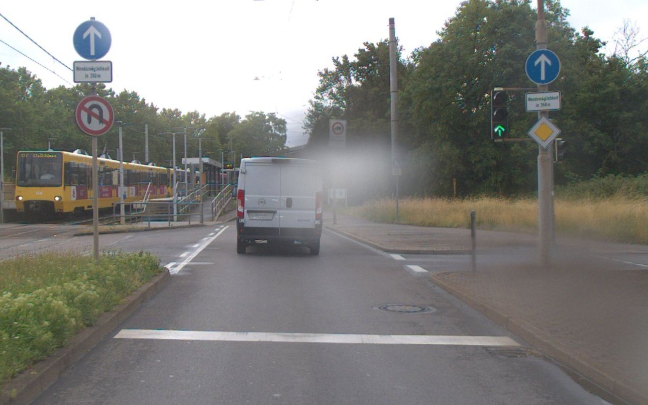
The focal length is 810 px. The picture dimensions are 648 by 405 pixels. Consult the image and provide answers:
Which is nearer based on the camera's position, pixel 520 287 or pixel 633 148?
pixel 520 287

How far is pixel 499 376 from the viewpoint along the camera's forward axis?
6932 mm

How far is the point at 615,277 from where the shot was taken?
13.2 meters

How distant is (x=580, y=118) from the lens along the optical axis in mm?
46075

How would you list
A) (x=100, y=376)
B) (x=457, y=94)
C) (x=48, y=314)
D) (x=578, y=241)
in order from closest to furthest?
(x=100, y=376)
(x=48, y=314)
(x=578, y=241)
(x=457, y=94)

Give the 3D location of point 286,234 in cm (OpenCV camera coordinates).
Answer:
(-85, 68, 1828)

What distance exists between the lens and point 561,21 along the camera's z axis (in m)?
55.3

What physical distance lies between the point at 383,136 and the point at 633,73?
17.7m

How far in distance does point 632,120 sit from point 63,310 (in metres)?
46.9

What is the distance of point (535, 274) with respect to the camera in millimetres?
13597

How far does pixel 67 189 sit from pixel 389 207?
54.3 feet

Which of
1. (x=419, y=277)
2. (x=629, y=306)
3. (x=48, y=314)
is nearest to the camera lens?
(x=48, y=314)

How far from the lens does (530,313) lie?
9.29m

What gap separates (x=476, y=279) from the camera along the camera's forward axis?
42.0 ft

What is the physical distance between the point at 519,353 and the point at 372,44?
60.5 metres

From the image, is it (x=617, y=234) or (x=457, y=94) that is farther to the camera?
(x=457, y=94)

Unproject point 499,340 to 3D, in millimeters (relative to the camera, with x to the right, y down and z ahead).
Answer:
(1795, 1351, 8433)

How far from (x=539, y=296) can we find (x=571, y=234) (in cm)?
1597

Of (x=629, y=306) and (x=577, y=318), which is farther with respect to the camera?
(x=629, y=306)

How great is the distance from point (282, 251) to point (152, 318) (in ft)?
31.8

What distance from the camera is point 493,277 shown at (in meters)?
13.1

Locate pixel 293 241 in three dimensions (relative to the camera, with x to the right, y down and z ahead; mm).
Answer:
(-736, 872, 19165)

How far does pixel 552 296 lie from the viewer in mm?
11024
